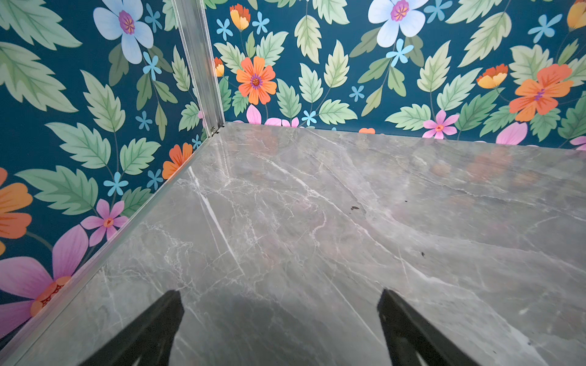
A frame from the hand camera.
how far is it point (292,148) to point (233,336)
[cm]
About 28.2 cm apart.
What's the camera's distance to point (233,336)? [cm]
Close to 16.3 cm.
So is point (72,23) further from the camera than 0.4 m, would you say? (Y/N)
N
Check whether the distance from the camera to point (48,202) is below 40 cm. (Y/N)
Y
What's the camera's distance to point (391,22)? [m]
About 0.320 m.
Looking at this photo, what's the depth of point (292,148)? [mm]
Around 376 mm.
